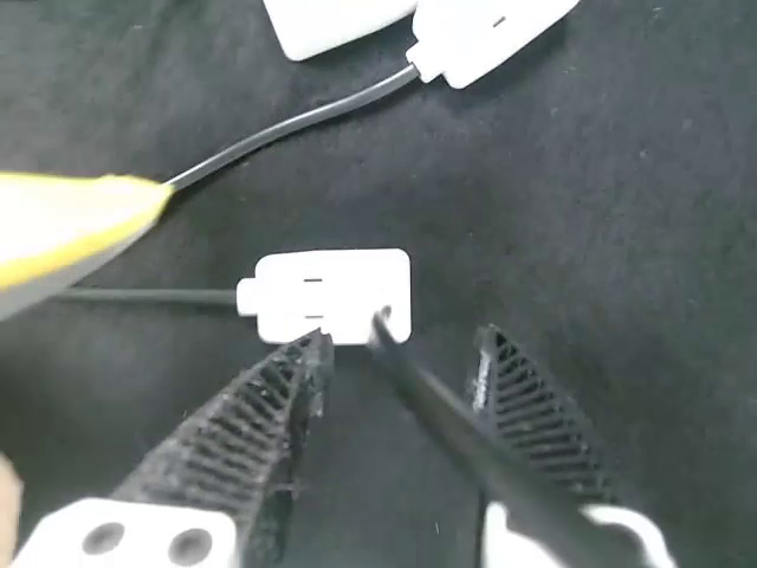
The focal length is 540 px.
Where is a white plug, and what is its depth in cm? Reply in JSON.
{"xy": [332, 290], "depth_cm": 16.7}
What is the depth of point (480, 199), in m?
0.185
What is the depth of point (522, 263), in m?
0.187
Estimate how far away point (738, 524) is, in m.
0.197
